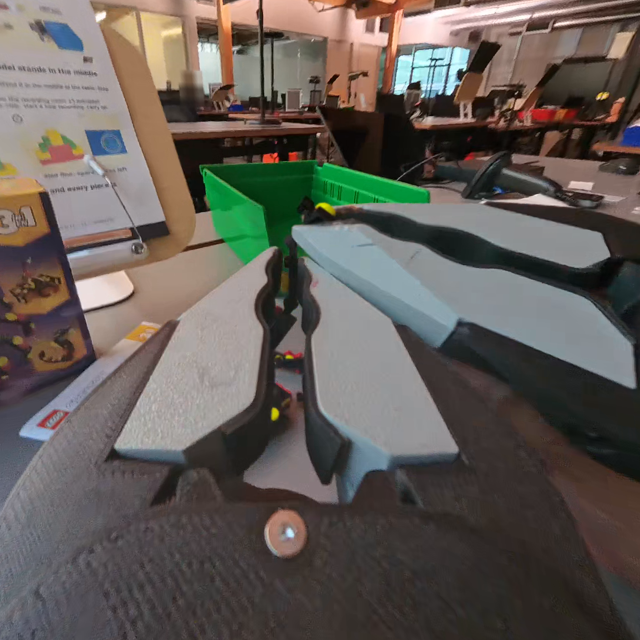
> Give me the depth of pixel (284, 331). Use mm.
roughly 241 mm
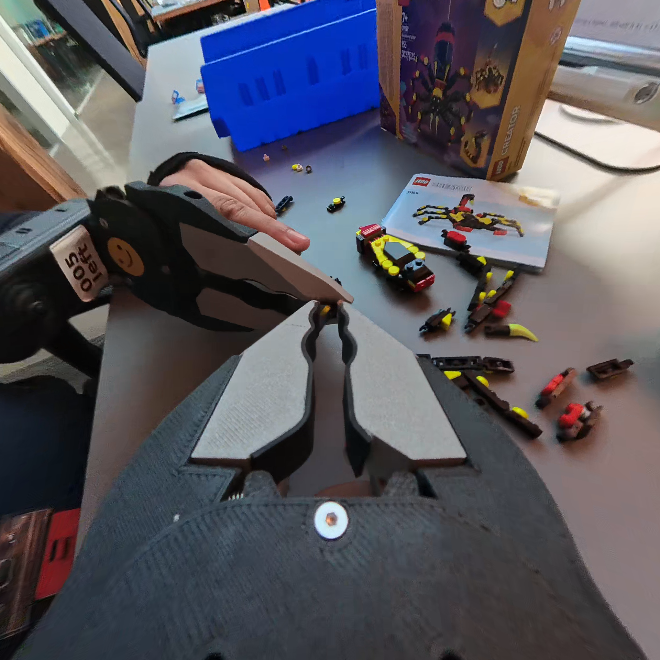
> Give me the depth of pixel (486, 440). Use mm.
roughly 68 mm
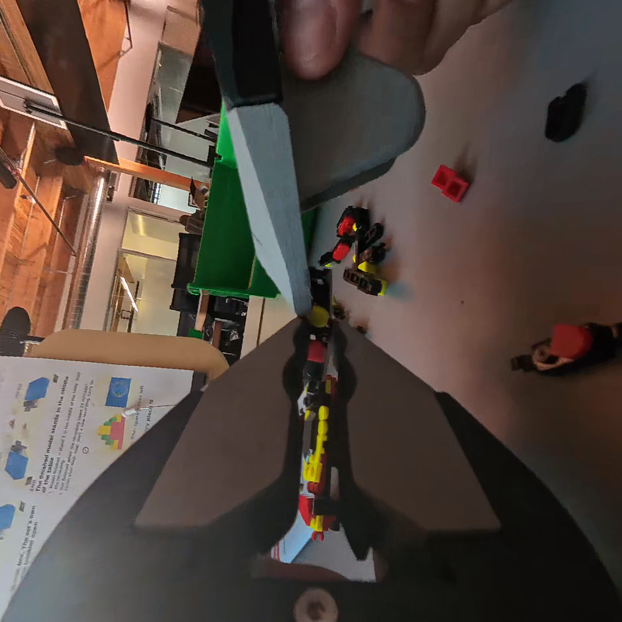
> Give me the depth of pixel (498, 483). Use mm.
roughly 67 mm
